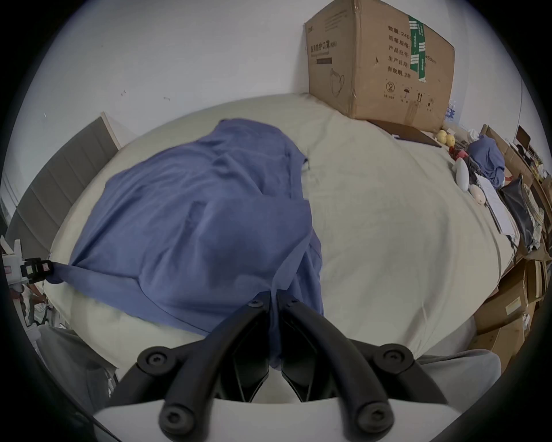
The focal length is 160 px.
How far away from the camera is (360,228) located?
0.191m

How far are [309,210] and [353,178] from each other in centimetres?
11.6

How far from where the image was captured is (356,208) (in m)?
0.210

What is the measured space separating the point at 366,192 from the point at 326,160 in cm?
10.0

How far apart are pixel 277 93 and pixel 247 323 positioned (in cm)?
114.4

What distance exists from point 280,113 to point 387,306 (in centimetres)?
60.3

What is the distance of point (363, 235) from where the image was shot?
18.5cm

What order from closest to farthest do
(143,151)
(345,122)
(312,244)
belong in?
(312,244)
(345,122)
(143,151)

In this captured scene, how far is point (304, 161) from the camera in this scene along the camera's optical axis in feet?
0.913

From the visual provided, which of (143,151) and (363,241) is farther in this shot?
(143,151)

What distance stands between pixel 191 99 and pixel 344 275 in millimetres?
1206

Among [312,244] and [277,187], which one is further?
[277,187]

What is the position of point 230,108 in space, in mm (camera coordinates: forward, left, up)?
(653, 221, 550)

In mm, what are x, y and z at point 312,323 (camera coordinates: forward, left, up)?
(65, -17, -48)

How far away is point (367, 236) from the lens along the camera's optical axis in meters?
0.183

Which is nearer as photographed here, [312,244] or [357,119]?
[312,244]

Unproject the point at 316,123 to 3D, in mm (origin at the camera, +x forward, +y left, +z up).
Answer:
(406, -116, 279)

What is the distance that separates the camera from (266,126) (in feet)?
1.170

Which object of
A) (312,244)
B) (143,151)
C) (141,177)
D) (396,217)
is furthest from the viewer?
(143,151)

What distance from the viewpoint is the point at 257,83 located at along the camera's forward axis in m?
0.767

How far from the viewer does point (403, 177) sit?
0.243m

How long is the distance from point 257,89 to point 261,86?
0.111 feet

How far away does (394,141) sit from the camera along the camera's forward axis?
0.335 m
